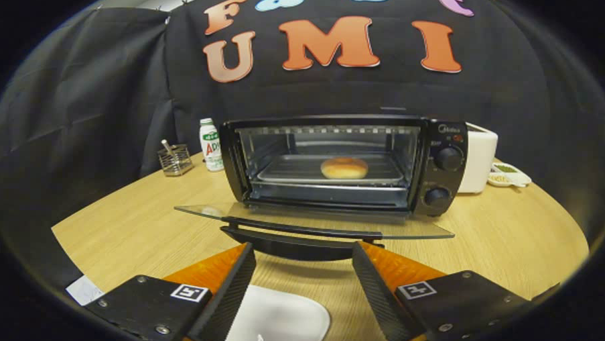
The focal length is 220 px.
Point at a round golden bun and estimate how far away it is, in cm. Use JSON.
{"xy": [344, 168], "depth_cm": 35.2}
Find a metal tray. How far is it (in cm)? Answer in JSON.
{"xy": [285, 172], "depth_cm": 40.2}
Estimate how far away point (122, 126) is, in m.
0.80
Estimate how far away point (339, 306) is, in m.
0.18
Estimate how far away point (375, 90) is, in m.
0.74
